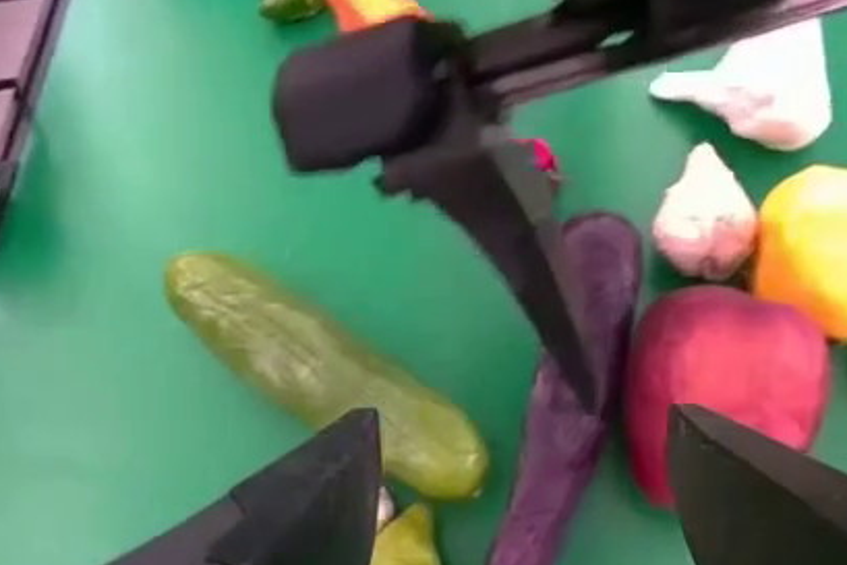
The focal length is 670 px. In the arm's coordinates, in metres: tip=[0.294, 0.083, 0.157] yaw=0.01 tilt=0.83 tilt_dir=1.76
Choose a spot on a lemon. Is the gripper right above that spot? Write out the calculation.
Lemon: pixel (835, 249)
Where the gripper would land: (555, 553)
Gap right in the image ≈ 0.105 m
Gap up in the image ≈ 0.096 m
Image right, in the arm's axes = (cos(yaw), sin(yaw)) = (cos(0.01), sin(0.01)) = (1.000, 0.010)
Image up, in the arm's axes = (-sin(yaw), cos(yaw)) = (-0.010, 1.000)
Move = gap right × image right + gap up × image up = 0.105 × (1.000, 0.010) + 0.096 × (-0.010, 1.000) = (0.104, 0.097) m
Target = tip + move = (0.294, 0.083) + (0.104, 0.097) = (0.398, 0.180) m
Distance to move = √(0.104² + 0.097²) = 0.142 m
Lined up (within 0.02 m)? 0.142 ≥ 0.02, so no
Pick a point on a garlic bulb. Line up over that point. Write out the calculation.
Garlic bulb: pixel (707, 222)
Where the gripper would land: (555, 553)
Gap right in the image ≈ 0.067 m
Gap up in the image ≈ 0.119 m
Image right, in the arm's axes = (cos(yaw), sin(yaw)) = (cos(0.01), sin(0.01)) = (1.000, 0.010)
Image up, in the arm's axes = (-sin(yaw), cos(yaw)) = (-0.010, 1.000)
Move = gap right × image right + gap up × image up = 0.067 × (1.000, 0.010) + 0.119 × (-0.010, 1.000) = (0.066, 0.120) m
Target = tip + move = (0.294, 0.083) + (0.066, 0.120) = (0.360, 0.203) m
Distance to move = √(0.066² + 0.120²) = 0.137 m
Lined up already (within 0.02 m)? 0.137 ≥ 0.02, so no
